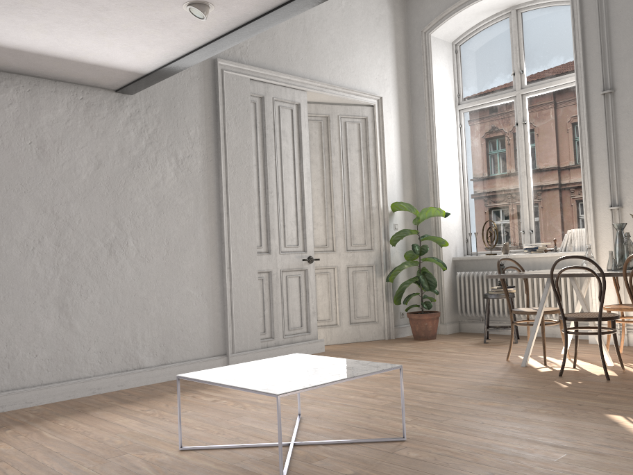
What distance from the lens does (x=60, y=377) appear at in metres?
4.73

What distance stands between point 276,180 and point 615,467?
4.34 m

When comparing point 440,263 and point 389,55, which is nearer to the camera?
point 440,263

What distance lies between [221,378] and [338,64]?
189 inches

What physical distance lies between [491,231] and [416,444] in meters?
4.92

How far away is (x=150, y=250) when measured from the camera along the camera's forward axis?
5.30 meters

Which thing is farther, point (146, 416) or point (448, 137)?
point (448, 137)

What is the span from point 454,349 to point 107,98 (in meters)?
4.05

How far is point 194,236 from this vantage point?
5.61 m

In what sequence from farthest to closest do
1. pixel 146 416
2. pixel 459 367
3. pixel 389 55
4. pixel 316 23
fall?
1. pixel 389 55
2. pixel 316 23
3. pixel 459 367
4. pixel 146 416

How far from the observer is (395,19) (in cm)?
781

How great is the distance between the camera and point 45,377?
4659mm

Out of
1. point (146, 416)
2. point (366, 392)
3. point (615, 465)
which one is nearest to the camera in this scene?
point (615, 465)

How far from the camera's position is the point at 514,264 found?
23.4 feet

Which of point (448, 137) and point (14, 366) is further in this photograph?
point (448, 137)

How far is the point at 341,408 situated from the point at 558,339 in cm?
361

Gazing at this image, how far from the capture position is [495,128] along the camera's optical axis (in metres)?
7.57

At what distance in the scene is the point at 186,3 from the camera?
351 centimetres

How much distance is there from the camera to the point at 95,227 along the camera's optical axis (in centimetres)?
499

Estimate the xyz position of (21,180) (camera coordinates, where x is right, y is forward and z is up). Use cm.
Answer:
(-219, 463, 43)

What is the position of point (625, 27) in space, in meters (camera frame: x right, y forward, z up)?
(3.03, 5.96, 2.06)

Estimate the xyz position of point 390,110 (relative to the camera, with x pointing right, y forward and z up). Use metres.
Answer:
(0.92, 7.62, 1.58)

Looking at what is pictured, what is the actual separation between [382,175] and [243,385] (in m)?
4.86
